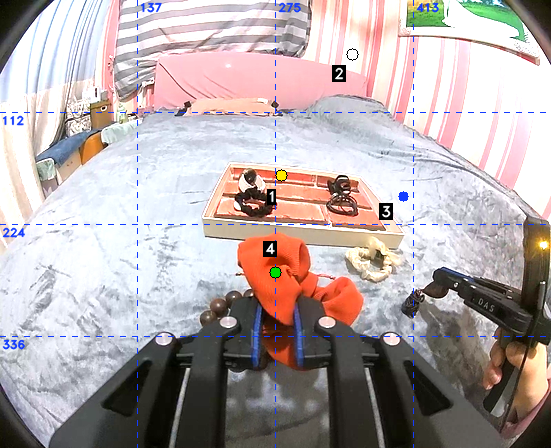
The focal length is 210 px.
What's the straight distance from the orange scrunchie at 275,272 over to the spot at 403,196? around 22.9in
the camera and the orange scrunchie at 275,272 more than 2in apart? yes
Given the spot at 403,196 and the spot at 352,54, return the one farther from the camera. the spot at 352,54
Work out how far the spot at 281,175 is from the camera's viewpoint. around 19.9in
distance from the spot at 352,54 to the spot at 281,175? around 82.0in
